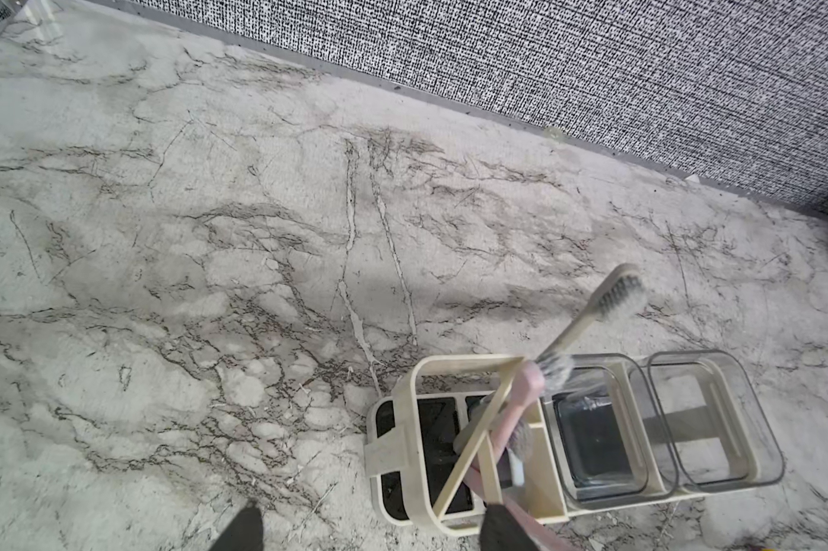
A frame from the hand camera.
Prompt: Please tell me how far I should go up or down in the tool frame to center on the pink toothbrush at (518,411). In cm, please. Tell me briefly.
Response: Move 4.2 centimeters down.

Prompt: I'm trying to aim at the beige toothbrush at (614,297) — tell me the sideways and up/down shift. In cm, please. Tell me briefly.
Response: Translate 9.4 centimeters right and 2.0 centimeters up.

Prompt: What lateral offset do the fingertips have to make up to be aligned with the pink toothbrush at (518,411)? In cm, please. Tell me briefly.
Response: 7.2 centimeters right, roughly.

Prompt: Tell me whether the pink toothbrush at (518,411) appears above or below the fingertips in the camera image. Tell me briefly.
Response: In the camera image, the pink toothbrush at (518,411) is above the fingertips.

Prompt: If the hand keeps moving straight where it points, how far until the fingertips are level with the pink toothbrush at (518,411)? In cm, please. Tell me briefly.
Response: About 8.4 centimeters.

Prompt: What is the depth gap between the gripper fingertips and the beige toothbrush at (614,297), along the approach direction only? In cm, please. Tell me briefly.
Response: It's 7.4 centimeters.

